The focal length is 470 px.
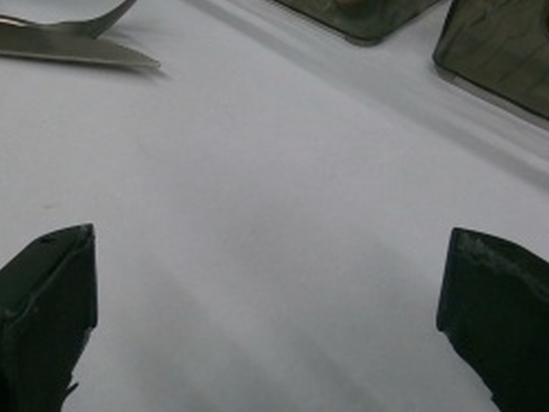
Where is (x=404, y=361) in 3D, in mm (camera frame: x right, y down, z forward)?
(35, 42, 132)

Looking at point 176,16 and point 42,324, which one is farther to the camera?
point 176,16

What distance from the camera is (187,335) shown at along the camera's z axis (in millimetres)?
133

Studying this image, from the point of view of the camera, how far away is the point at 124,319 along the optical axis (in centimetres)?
13.5

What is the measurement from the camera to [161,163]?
0.575 ft

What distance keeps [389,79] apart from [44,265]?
0.174 metres

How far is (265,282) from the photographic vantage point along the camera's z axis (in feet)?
0.476

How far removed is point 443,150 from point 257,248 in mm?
82

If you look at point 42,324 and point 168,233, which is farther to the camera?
point 168,233

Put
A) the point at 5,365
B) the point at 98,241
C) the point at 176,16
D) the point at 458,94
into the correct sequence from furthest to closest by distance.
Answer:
1. the point at 176,16
2. the point at 458,94
3. the point at 98,241
4. the point at 5,365

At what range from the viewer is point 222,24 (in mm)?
235

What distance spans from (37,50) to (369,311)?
18.5 centimetres

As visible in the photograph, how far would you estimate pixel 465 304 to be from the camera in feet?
0.309

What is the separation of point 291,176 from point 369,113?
47 mm

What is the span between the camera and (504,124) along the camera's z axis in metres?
0.194

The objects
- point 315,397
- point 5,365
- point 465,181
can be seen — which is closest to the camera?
point 5,365

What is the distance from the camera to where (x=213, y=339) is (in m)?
0.133

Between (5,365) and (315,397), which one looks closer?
(5,365)

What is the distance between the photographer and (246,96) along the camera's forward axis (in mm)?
201

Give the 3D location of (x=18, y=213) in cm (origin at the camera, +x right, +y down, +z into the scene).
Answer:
(-9.1, 0.3, 15.8)

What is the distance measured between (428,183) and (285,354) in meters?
0.082

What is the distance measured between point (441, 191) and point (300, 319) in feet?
0.233

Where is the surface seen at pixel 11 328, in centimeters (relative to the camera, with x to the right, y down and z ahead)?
(-3.4, 1.6, 5.7)
